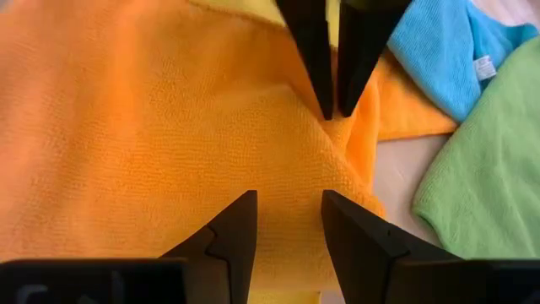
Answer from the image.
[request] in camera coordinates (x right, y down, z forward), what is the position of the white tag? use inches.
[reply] 8.4, -3.3, 10.5
